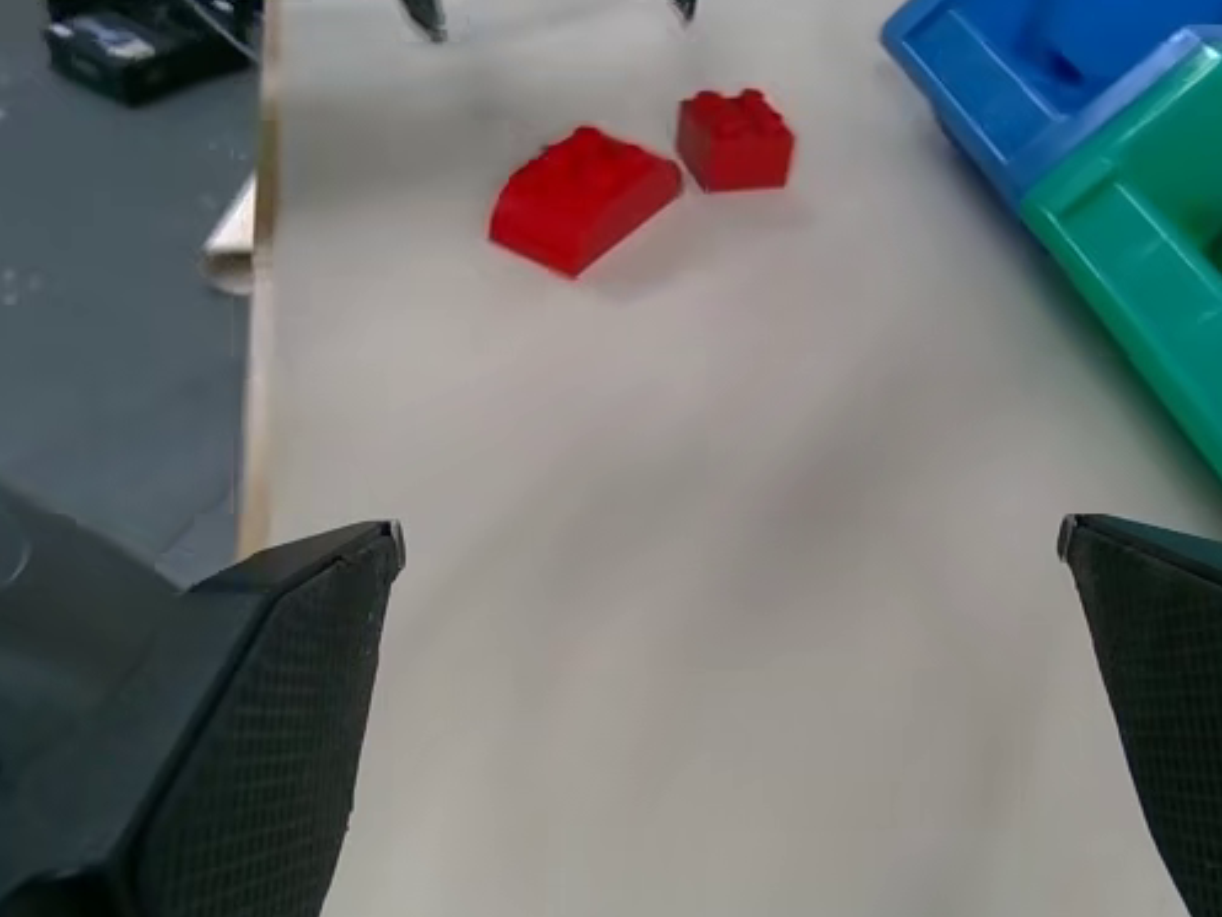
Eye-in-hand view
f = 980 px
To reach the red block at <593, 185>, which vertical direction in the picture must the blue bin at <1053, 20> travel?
Down

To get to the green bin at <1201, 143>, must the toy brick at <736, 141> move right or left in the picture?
Right

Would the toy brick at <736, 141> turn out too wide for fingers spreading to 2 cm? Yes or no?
Yes

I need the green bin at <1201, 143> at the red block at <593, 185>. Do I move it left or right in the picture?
Left

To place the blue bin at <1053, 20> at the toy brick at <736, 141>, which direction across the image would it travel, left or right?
Left

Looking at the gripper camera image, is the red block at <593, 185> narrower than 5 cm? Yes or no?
Yes

